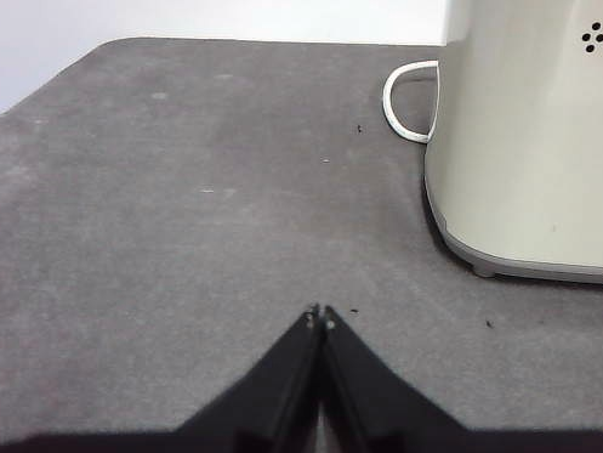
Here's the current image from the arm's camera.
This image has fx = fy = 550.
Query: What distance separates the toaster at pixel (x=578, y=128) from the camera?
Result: 25.5 cm or so.
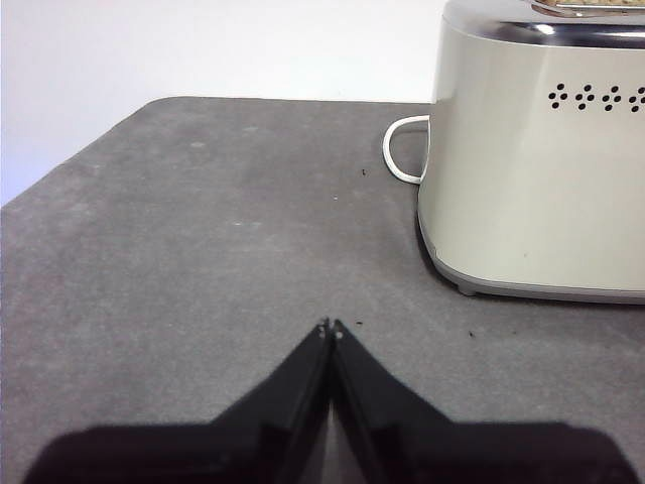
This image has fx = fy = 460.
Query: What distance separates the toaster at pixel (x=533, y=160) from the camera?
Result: 25.8 cm or so.
